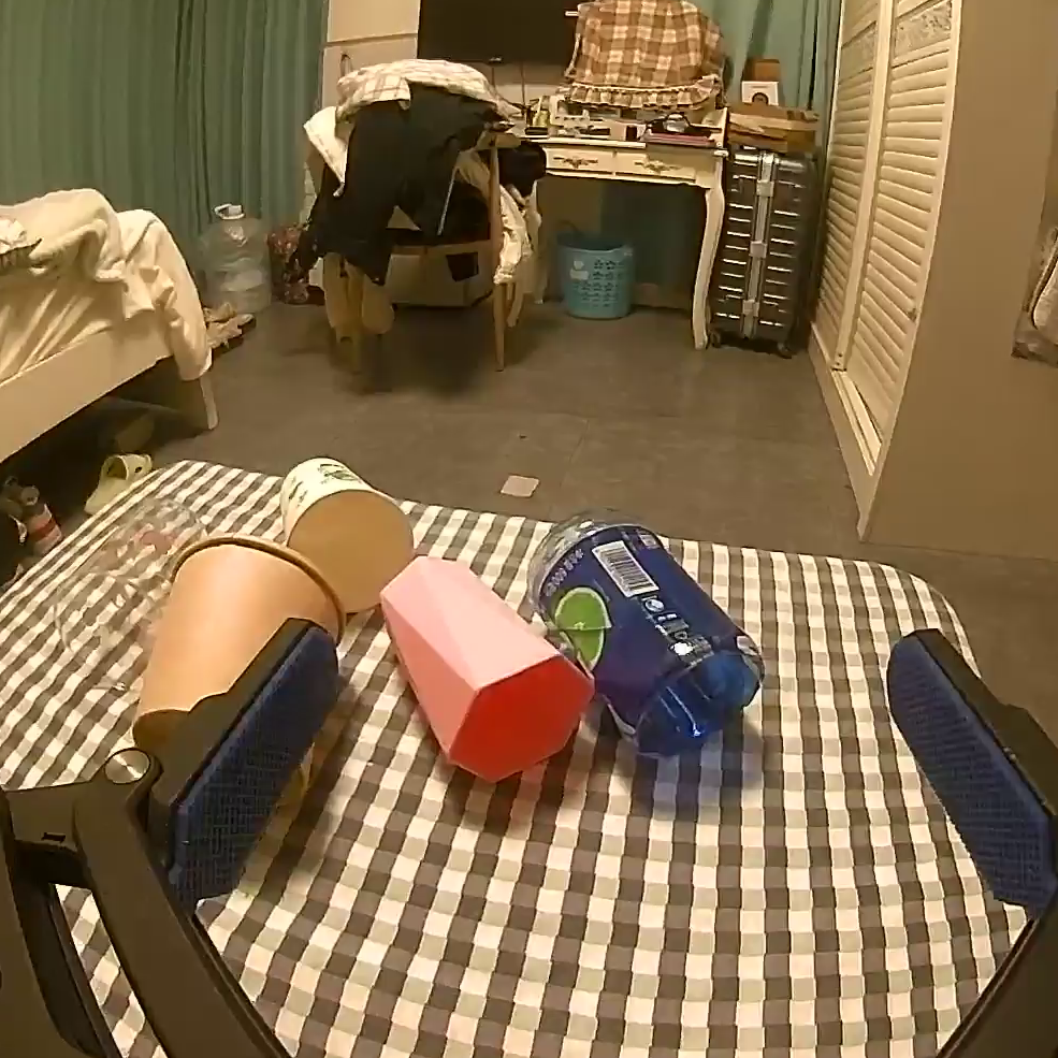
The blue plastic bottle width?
0.060 metres.
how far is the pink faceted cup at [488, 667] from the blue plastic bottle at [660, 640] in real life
0.066 metres.
